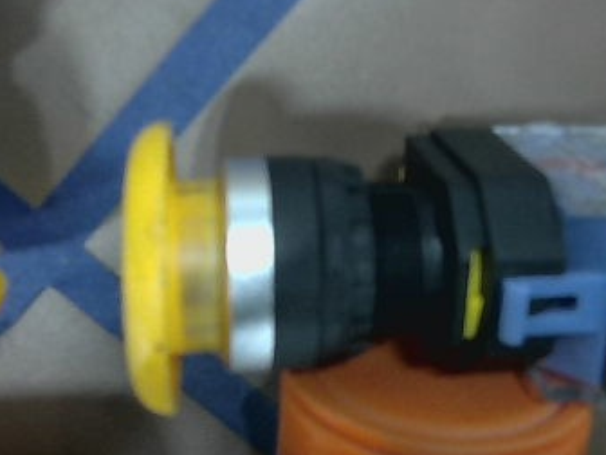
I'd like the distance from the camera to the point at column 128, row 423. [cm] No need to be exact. 16
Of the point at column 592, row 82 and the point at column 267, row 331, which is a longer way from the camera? point at column 592, row 82
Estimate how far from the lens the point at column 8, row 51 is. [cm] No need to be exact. 14
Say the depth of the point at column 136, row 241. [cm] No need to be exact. 10
